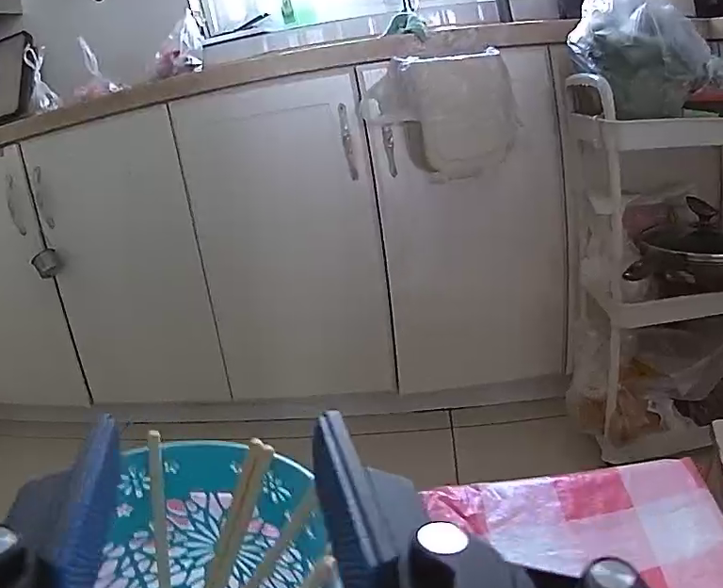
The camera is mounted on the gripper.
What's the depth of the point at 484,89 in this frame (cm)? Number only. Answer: 87.4
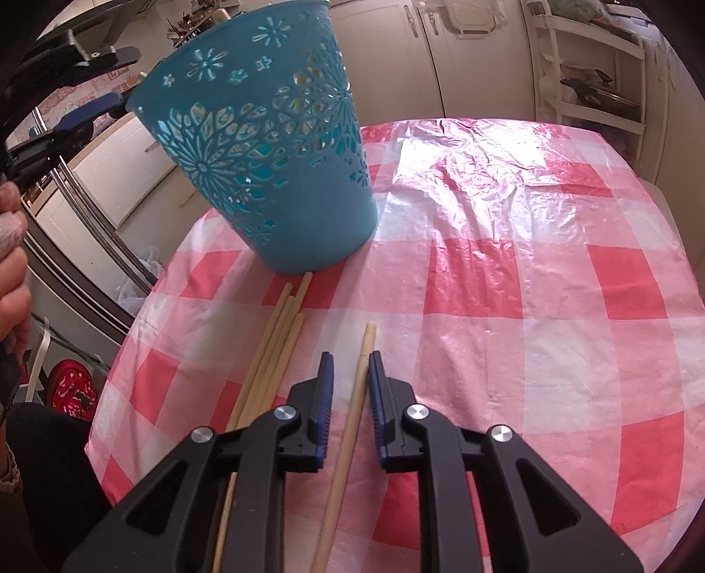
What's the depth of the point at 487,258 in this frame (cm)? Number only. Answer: 14.6
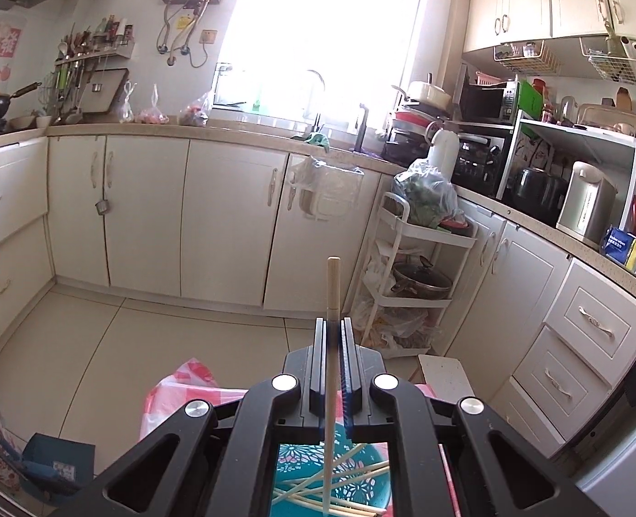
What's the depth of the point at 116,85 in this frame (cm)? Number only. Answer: 100.1
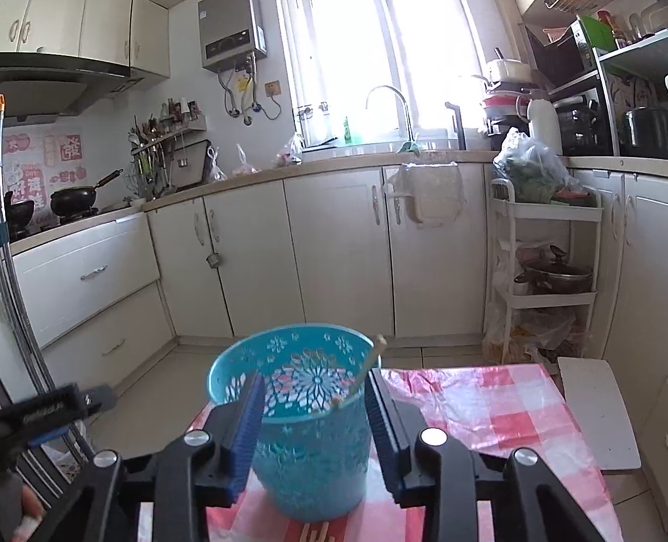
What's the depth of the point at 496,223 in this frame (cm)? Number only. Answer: 96.1
